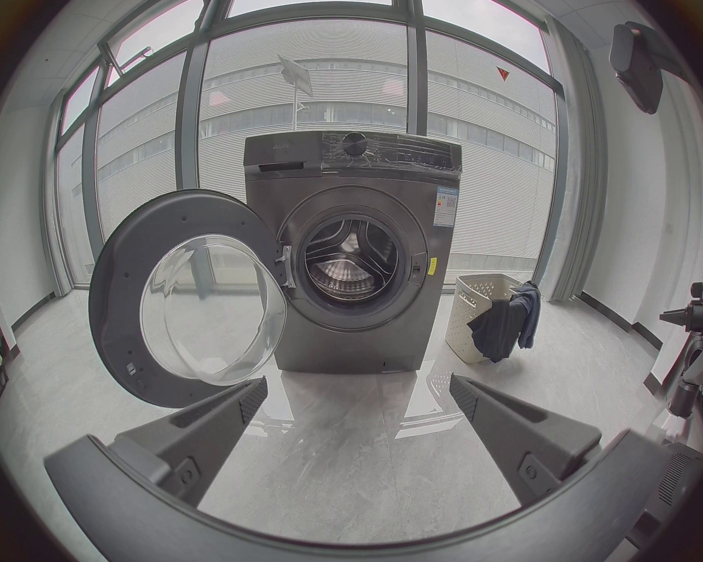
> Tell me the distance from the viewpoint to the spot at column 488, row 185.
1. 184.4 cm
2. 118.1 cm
2
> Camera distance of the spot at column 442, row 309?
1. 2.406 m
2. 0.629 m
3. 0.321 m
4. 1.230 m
4
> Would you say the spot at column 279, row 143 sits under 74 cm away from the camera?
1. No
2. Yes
2
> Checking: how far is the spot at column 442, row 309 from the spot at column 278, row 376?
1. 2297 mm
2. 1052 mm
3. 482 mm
2
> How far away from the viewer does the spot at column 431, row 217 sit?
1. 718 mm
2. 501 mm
2
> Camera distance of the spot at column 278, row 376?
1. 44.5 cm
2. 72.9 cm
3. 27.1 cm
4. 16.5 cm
2
